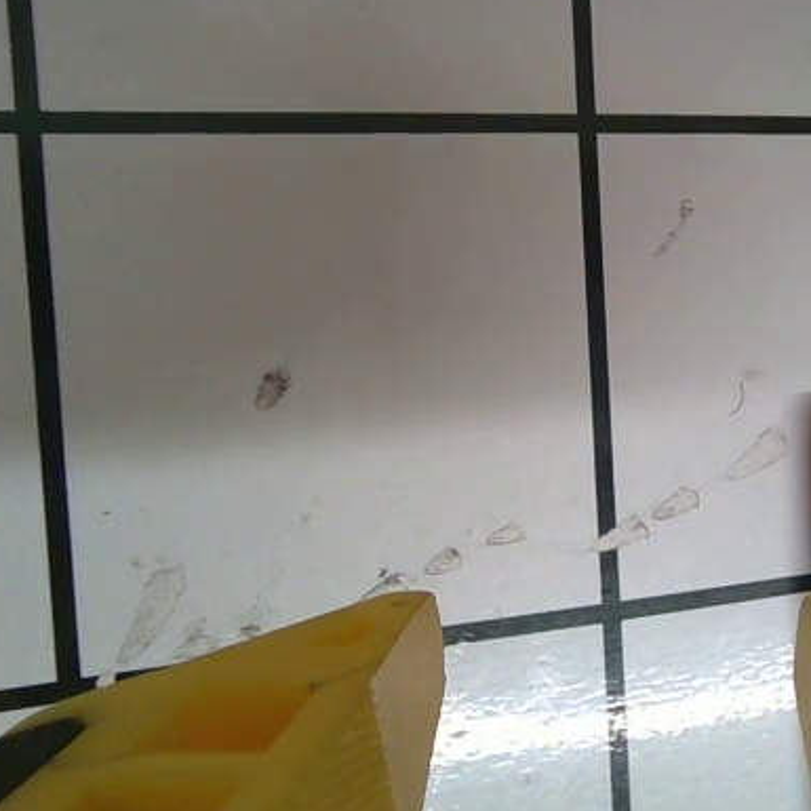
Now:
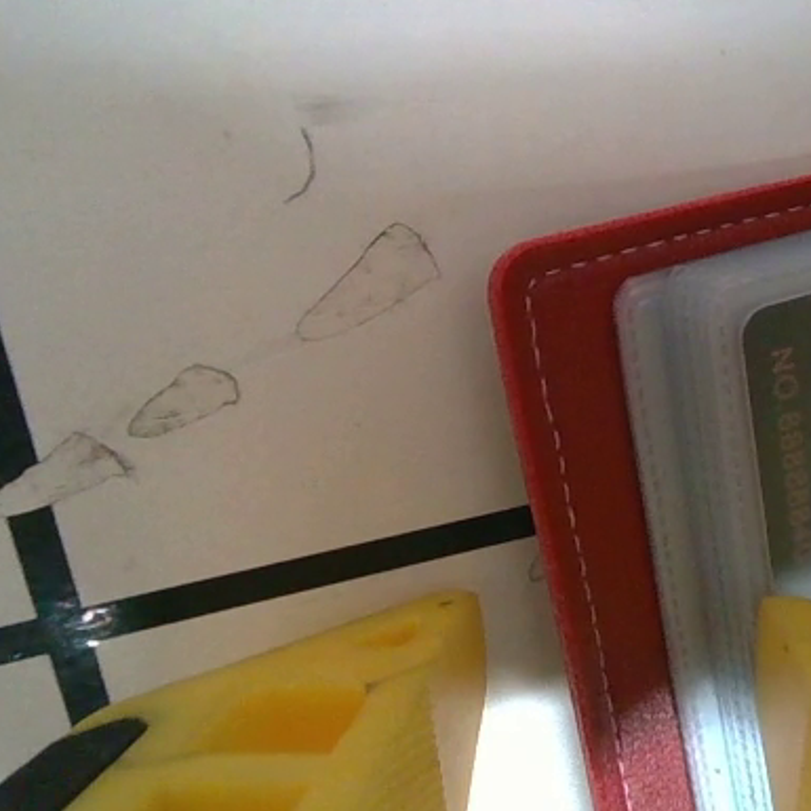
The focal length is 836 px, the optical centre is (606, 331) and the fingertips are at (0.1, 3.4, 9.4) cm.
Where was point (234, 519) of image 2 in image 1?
[689, 564]
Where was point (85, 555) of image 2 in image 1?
[626, 574]
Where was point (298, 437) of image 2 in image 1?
[720, 525]
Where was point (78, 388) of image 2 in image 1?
[636, 494]
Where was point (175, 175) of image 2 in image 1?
[688, 402]
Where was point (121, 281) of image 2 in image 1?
[660, 447]
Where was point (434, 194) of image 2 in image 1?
[790, 413]
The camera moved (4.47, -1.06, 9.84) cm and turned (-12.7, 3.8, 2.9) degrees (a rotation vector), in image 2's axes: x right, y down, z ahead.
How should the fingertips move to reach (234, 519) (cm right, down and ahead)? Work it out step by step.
In image 1: (689, 564)
Lens distortion: small
Without the rotation = (689, 564) rotated by (12.7, -3.8, -2.9) degrees = (638, 369)
Parallax in x = 638 - 234 = 404 px
Pixels from centre = 638 - 606 = 32 px
Depth = (focal length * move right - pixels from centre * move ahead) / parallax = (836 * 4.47 - 32 * 9.84) / 404 = (3736.92 - 314.88) / 404 = 3422.04 / 404 = 8.5 cm
Right of the camera = (x - centre x) * depth / focal length = (234 - 606) * 8.5 / 836 = -3.8 cm
Down from the camera = (y - centre y) * depth / focal length = (519 - 331) * 8.5 / 836 = 1.9 cm
From the fingertips = (right, down, depth) - fingertips = (-3.8, 1.9, 8.5) - (0.1, 3.4, 9.4) = (-3.9, -1.5, -0.9) cm
Between the fingers? maybe
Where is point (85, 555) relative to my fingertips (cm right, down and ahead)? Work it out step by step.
In image 1: (626, 574)
Lens distortion: small
Without the rotation = (626, 574) rotated by (12.7, -3.8, -2.9) degrees = (578, 382)
Parallax in x = 578 - 85 = 493 px
Pixels from centre = 578 - 606 = -28 px
Depth = (focal length * move right - pixels from centre * move ahead) / parallax = (836 * 4.47 - (-28) * 9.84) / 493 = (3736.92 - (-275.52)) / 493 = 4012.44 / 493 = 8.1 cm
Right of the camera = (x - centre x) * depth / focal length = (85 - 606) * 8.1 / 836 = -5.0 cm
Down from the camera = (y - centre y) * depth / focal length = (555 - 331) * 8.1 / 836 = 2.2 cm
From the fingertips = (right, down, depth) - fingertips = (-5.0, 2.2, 8.1) - (0.1, 3.4, 9.4) = (-5.1, -1.2, -1.3) cm
Between the fingers? no
